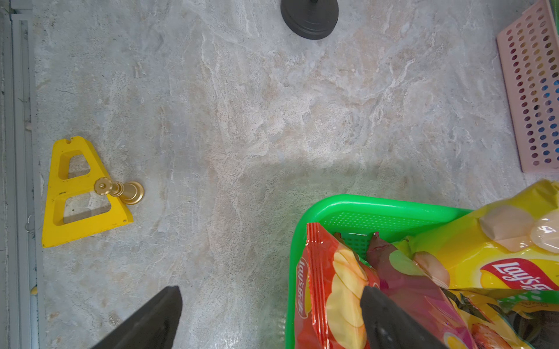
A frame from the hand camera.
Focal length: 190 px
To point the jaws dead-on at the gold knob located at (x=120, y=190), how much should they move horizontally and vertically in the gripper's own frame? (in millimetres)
181 millimetres left; 25 millimetres down
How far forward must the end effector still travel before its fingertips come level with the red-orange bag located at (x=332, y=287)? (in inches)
1.1 inches
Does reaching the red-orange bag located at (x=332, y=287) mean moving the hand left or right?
right
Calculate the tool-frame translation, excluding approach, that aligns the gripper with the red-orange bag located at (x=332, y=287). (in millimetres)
42 millimetres right; 34 millimetres down
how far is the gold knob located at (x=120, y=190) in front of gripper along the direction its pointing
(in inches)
5.6 inches
